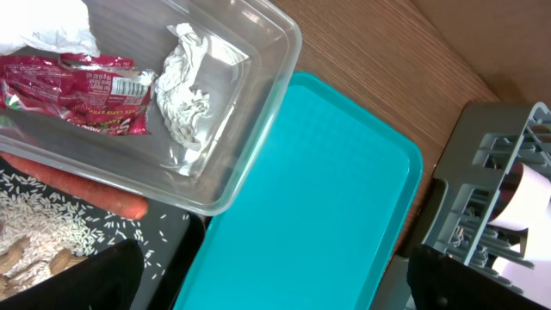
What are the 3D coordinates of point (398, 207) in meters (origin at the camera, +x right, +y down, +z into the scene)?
(0.202, 0.086, 0.462)

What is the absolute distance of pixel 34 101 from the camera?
0.238m

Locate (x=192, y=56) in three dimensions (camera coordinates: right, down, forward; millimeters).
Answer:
(-81, -96, 269)

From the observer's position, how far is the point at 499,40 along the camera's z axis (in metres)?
0.430

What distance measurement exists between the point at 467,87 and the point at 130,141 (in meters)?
0.566

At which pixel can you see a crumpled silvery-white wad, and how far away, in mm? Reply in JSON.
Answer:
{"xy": [190, 90], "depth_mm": 289}

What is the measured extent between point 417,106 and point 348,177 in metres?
0.179

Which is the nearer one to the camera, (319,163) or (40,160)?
(40,160)

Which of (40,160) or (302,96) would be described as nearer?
(40,160)

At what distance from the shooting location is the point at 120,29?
0.908 feet

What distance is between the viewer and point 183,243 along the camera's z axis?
325mm

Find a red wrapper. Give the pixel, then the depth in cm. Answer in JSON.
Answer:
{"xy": [77, 90], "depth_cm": 25.4}

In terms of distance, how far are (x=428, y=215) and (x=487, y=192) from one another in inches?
3.72

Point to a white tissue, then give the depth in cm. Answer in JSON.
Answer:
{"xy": [52, 25], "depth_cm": 23.6}

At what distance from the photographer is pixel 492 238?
19.26 inches

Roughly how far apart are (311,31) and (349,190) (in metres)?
0.232

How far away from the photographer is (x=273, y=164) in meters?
0.364

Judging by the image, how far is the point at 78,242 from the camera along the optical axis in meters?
0.279

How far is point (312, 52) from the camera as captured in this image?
0.373m

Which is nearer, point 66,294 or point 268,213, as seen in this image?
point 66,294
